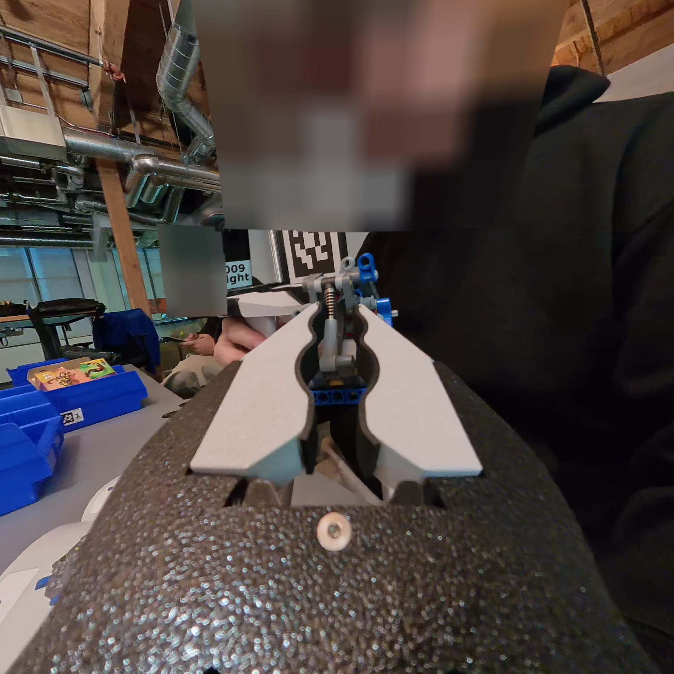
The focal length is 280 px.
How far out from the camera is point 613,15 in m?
2.59

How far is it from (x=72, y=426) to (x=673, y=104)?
101.9 centimetres

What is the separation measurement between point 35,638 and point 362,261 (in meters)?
0.15

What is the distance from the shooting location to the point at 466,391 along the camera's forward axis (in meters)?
0.09

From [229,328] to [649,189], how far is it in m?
0.34

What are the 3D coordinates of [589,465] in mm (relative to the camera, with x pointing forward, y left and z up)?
(232, -207, -105)

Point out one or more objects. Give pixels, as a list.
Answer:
- spring strut (330, 302)

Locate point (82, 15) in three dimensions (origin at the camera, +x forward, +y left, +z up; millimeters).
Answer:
(2362, 2125, 2685)

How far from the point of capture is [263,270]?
13.493 ft

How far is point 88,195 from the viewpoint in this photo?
4.08 m

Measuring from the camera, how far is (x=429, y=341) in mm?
312

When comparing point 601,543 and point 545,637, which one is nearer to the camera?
point 545,637

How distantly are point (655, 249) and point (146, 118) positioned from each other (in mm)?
4836

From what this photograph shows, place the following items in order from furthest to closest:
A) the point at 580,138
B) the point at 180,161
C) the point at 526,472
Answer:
the point at 180,161, the point at 580,138, the point at 526,472

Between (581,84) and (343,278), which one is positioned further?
(581,84)

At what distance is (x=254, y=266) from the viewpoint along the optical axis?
4.27 meters

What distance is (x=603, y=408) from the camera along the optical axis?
0.742ft

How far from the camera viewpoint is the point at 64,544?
0.23m
